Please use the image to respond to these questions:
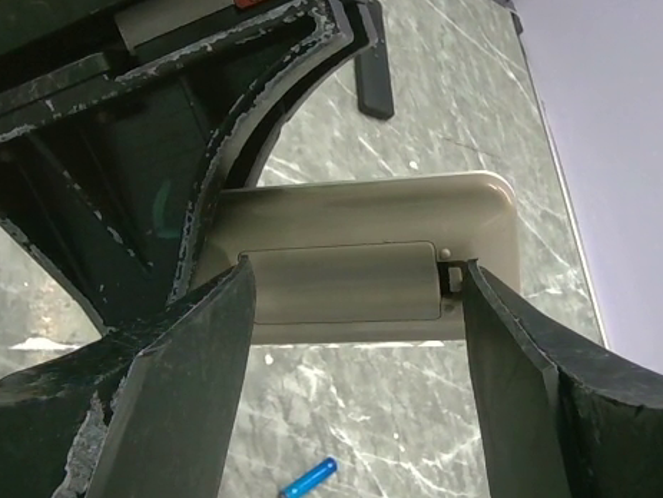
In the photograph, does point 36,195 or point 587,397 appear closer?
point 587,397

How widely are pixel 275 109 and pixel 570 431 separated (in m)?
0.126

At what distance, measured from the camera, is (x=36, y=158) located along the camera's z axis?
5.67 inches

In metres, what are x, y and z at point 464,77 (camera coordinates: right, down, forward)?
(0.164, -0.211, 0.672)

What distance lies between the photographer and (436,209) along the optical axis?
14.8 centimetres

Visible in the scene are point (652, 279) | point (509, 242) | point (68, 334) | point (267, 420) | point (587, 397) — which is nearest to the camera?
point (587, 397)

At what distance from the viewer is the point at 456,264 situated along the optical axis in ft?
0.490

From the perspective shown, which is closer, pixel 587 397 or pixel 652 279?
pixel 587 397

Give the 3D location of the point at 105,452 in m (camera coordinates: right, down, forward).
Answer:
(-0.029, 0.026, 0.076)

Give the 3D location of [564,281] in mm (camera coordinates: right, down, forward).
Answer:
(278, 38, 653)

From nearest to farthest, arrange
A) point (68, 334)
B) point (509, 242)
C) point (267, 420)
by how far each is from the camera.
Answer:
point (509, 242) < point (68, 334) < point (267, 420)

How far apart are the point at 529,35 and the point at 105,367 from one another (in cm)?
87.9

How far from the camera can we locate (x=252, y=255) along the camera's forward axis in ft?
0.530

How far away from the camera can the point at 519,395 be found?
8.9 cm

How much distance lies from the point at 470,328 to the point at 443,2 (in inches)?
26.46

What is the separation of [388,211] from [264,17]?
6.0cm

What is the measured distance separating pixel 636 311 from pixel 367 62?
1.449 ft

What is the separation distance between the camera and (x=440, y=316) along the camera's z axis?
0.508ft

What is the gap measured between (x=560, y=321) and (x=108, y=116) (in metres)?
0.587

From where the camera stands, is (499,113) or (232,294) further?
(499,113)

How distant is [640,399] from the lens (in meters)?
0.061

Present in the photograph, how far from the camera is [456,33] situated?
0.697 m

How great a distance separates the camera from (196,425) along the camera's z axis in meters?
0.110
